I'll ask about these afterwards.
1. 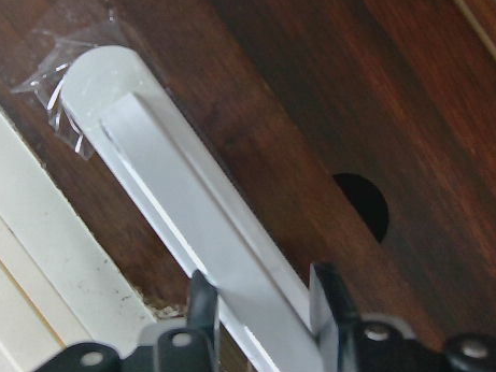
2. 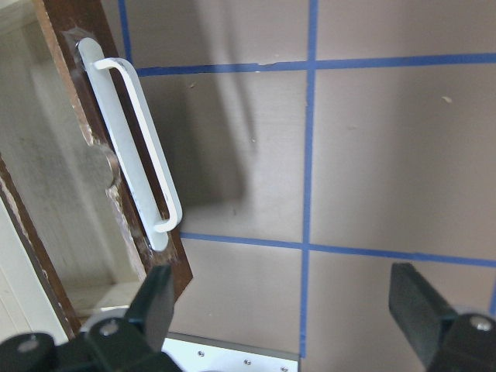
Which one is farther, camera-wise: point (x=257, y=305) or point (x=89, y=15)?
point (x=257, y=305)
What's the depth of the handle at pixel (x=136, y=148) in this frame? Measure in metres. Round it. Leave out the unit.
0.32
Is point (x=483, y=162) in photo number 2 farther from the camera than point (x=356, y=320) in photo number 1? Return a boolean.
True
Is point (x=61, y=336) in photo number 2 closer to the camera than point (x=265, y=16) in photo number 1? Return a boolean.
False
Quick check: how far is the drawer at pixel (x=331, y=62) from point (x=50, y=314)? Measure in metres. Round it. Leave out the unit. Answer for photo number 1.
0.17
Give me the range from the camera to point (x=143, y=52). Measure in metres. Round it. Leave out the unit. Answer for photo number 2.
0.46
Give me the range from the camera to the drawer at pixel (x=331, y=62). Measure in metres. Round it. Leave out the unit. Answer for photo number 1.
0.22
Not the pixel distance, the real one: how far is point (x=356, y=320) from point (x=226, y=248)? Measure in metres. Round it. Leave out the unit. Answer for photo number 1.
0.04
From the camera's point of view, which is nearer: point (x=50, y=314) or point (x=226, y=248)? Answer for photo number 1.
point (x=226, y=248)
